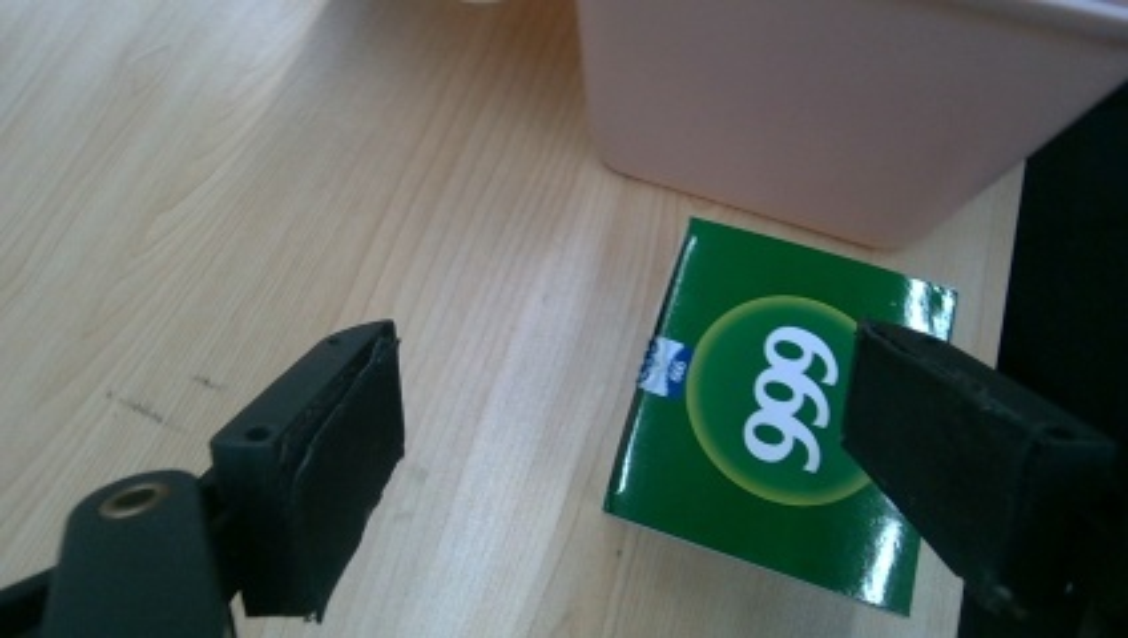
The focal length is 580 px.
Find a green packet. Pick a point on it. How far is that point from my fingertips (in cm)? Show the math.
Where the fingertips would meet: pixel (613, 357), depth ≈ 11.4 cm
Green packet: pixel (738, 477), depth ≈ 14.5 cm
Forward = object depth − fingertip depth = 14.5 − 11.4 = 3.1 cm
Right of the fingertips ≈ 3.4 cm
Down from the fingertips ≈ 3.2 cm
Total distance = √(forward² + right² + down²) = √(3.1² + 3.4² + 3.2²) = 5.6 cm
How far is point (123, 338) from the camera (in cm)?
25.1
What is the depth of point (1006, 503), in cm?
6.4
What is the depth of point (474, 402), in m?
0.234
